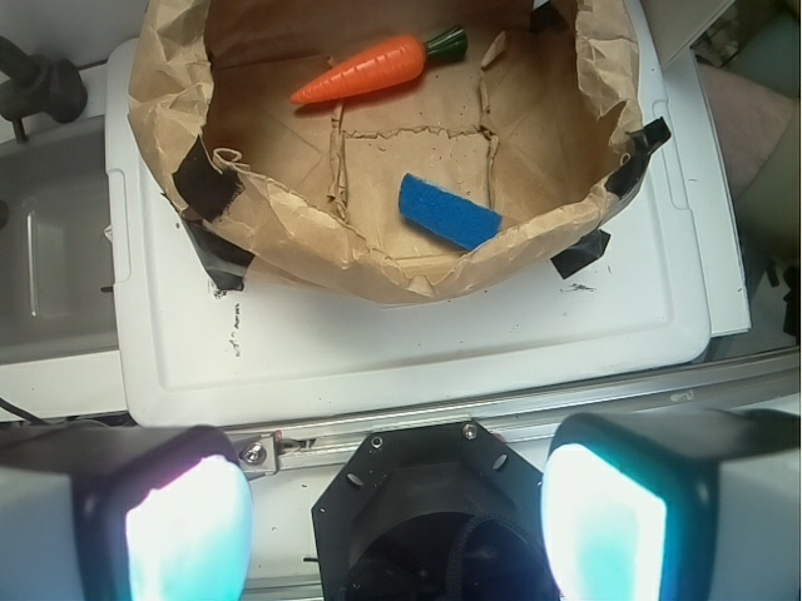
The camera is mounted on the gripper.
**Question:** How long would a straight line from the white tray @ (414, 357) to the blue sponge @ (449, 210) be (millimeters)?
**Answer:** 100 millimeters

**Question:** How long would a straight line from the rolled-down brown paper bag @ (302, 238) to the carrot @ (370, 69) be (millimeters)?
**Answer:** 175 millimeters

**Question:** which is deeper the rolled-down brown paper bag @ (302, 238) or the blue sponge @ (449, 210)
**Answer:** The blue sponge is farther.

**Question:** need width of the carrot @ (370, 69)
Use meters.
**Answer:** It measures about 0.030 meters.

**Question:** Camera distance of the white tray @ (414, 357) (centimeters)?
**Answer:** The camera is 28.2 centimeters from the white tray @ (414, 357).

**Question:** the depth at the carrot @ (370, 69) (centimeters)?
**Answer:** Depth: 27.5 centimeters.

